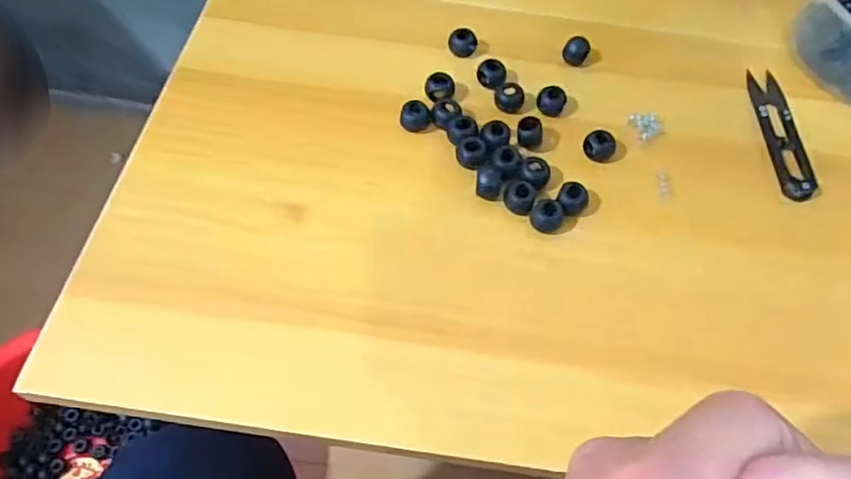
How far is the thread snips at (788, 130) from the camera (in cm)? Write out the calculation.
Endpoints: (749, 70), (795, 201)
True size ≈ 8.2 cm
Size in the image = √((795 − 749)² + (201 − 70)²) = 139 px
Focal length ≈ 600 px
Depth = focal length × true size ÷ size in the image = 600 × 8.2 ÷ 139 = 35.4 cm
